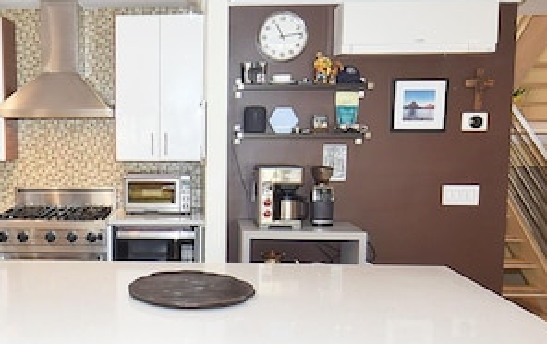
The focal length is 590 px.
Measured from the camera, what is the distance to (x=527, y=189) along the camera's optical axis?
20.6ft

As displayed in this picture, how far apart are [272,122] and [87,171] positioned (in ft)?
4.75

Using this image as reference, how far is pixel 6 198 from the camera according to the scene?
4181 millimetres

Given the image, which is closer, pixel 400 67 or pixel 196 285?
pixel 196 285

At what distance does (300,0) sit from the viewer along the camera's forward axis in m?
3.88

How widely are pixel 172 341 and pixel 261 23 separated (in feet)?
8.98

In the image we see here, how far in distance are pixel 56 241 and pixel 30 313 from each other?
1.91 m

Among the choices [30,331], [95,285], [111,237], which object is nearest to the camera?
[30,331]

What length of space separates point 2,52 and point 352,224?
2.66 meters

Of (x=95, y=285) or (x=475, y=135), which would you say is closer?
(x=95, y=285)

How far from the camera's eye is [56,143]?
4.23 metres

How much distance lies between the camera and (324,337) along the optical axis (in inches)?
70.1

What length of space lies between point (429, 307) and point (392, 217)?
83.3 inches

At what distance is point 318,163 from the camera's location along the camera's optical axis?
13.6ft

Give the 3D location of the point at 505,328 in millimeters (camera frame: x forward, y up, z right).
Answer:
(1990, -483, 692)

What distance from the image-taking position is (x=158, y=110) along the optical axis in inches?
158

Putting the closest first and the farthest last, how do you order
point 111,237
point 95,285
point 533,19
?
point 95,285, point 111,237, point 533,19

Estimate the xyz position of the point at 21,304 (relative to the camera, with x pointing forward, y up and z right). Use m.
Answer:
(1.91, -0.46, -0.87)

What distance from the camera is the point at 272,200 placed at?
3.74 m

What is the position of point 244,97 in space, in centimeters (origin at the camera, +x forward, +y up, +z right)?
(402, 51, -21)

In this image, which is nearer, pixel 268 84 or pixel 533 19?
pixel 268 84

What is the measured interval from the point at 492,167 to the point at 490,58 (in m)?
0.73

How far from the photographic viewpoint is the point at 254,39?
3976mm
